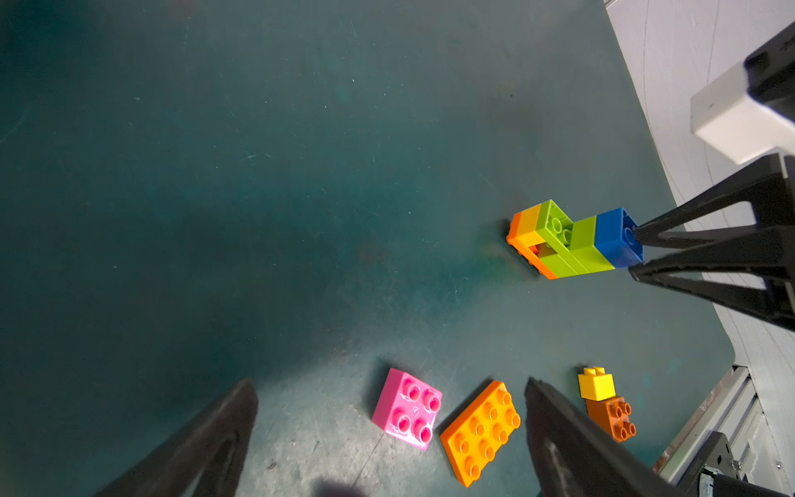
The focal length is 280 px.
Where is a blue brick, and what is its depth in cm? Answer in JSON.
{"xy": [614, 239], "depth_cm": 20.5}
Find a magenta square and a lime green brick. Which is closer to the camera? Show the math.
Magenta square: pixel (410, 402), depth ≈ 16.4 cm
Lime green brick: pixel (584, 251), depth ≈ 22.2 cm
Depths: 16.4 < 22.2
Closer to the camera: magenta square
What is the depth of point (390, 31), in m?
0.248
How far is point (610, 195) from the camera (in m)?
0.370
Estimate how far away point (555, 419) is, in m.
0.079
